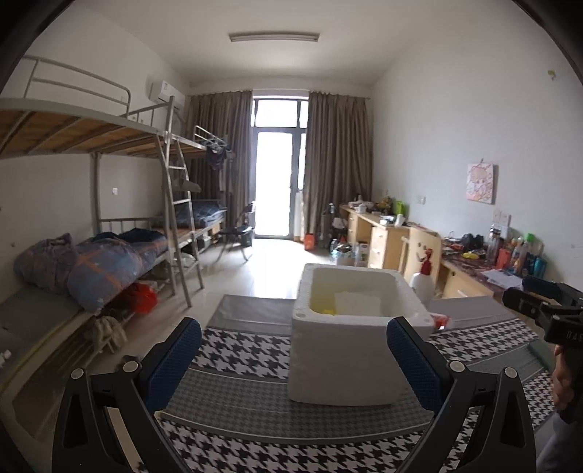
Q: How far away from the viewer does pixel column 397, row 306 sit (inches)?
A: 12.6 in
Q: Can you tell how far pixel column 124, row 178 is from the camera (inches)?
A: 82.1 in
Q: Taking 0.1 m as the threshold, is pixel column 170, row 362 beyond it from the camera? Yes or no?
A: no
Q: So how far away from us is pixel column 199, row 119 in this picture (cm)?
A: 326.4 cm
